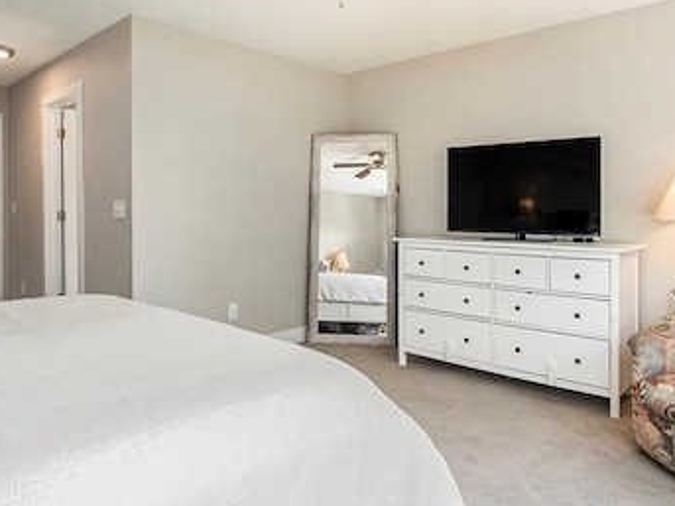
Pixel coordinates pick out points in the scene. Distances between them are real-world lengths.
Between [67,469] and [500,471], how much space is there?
2029 mm

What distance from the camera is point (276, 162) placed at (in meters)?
4.31

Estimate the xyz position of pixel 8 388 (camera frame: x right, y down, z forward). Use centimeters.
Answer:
(-70, 28, 115)

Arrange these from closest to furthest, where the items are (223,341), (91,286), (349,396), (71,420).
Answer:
1. (71,420)
2. (349,396)
3. (223,341)
4. (91,286)

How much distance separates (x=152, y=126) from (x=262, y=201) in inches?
42.5

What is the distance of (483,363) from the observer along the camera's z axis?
3.54m

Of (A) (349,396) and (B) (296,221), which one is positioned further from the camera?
(B) (296,221)

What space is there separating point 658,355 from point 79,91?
4152mm

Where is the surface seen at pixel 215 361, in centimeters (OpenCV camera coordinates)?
(-31, 27, 136)

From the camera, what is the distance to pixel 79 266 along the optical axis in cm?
398

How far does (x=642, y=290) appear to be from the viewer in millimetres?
3320

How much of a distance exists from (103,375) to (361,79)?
404cm

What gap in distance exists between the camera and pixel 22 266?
5103 mm

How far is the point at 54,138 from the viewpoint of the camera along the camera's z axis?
14.9ft

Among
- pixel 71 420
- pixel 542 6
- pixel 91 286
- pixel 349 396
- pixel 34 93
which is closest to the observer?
pixel 71 420

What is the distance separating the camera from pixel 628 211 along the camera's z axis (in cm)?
336

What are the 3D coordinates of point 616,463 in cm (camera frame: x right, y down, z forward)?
(128, 95, 250)

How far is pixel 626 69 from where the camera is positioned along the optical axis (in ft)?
10.7

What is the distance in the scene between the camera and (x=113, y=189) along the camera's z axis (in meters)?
3.62

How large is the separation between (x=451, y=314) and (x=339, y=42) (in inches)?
85.8

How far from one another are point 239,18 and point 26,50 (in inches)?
76.7

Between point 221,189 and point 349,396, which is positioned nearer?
point 349,396
